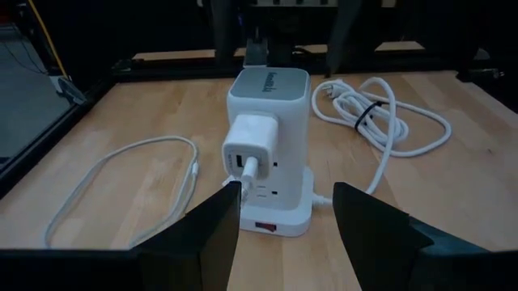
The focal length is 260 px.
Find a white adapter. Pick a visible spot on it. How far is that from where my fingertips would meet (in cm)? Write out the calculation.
Where the fingertips would meet: pixel (285, 193), depth ~ 11.0 cm
White adapter: pixel (270, 90), depth ~ 18.7 cm
Ahead = object depth - fingertip depth = 18.7 - 11.0 = 7.7 cm
Right of the fingertips ~ -0.3 cm
Down from the fingertips ~ -6.0 cm
Distance = sqrt(ahead**2 + right**2 + down**2) = sqrt(7.7**2 + (-0.3)**2 + (-6.0)**2) = 9.8 cm
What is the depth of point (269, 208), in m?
0.25
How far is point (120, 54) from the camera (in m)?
1.12
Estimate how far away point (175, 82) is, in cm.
55.5
